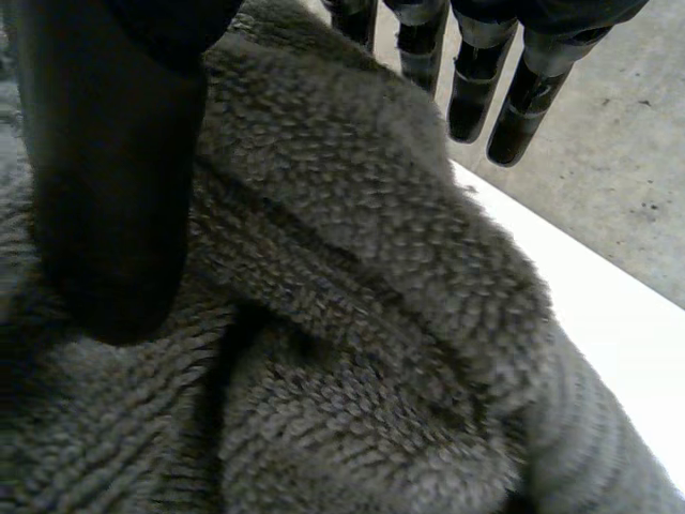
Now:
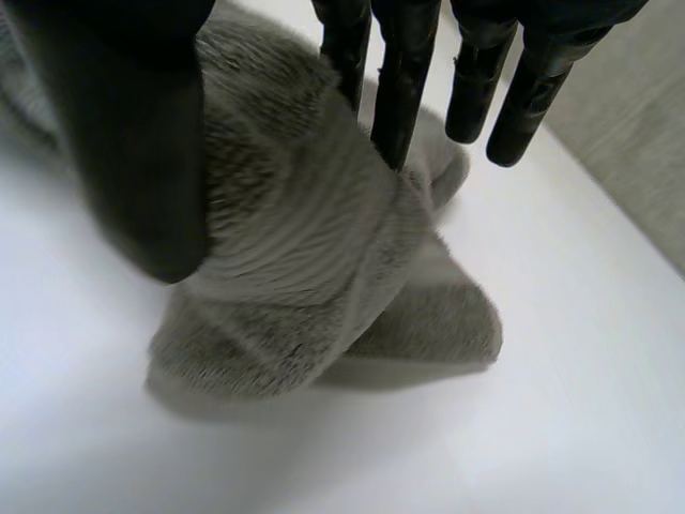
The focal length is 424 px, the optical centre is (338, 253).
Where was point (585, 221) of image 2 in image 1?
[505, 230]
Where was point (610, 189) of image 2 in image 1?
[514, 192]
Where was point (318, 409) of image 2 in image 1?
out of view
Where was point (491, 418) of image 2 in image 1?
out of view
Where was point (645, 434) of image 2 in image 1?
out of view
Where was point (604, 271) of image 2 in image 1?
[547, 282]
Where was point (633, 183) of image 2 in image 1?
[535, 180]
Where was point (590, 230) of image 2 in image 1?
[514, 240]
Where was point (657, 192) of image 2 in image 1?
[563, 183]
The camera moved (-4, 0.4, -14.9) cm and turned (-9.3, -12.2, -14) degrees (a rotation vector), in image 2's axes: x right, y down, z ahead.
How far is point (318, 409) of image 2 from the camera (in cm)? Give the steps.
Match in image 1: out of view, so can't triangulate
Depth ≈ 32.7 cm
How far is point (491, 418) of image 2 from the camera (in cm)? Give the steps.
Match in image 1: out of view, so can't triangulate
Depth ≈ 37.7 cm
